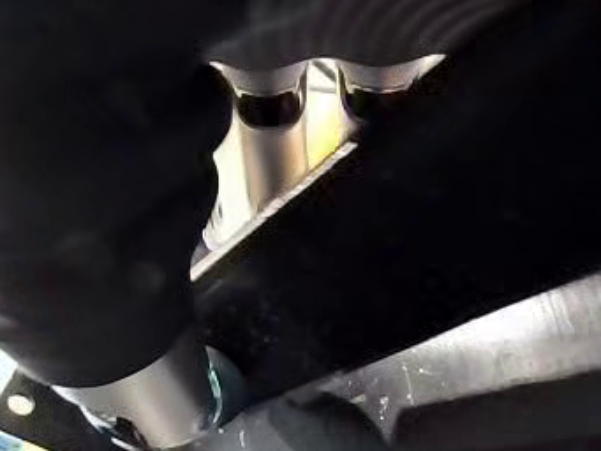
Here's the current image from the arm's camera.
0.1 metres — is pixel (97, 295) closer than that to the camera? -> yes
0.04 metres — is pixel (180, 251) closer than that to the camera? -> no
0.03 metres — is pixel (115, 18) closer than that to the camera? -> no
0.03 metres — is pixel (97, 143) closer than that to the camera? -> no
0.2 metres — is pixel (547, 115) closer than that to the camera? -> yes
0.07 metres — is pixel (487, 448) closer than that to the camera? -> no
